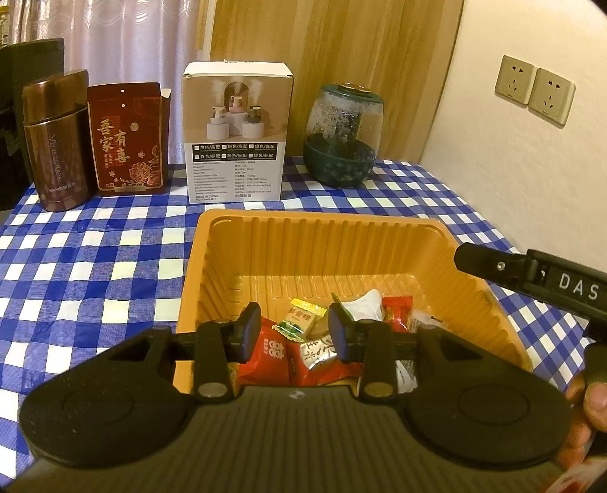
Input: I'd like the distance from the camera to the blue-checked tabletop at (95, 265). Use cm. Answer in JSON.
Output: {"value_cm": 25.6}
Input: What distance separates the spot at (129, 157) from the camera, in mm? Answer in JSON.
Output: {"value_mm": 331}
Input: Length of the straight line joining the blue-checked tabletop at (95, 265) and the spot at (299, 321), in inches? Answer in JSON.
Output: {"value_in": 9.1}
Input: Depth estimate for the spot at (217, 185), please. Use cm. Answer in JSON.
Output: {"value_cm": 37.1}
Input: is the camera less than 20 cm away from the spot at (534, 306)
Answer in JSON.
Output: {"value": false}
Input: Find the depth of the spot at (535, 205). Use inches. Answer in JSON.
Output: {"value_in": 14.6}
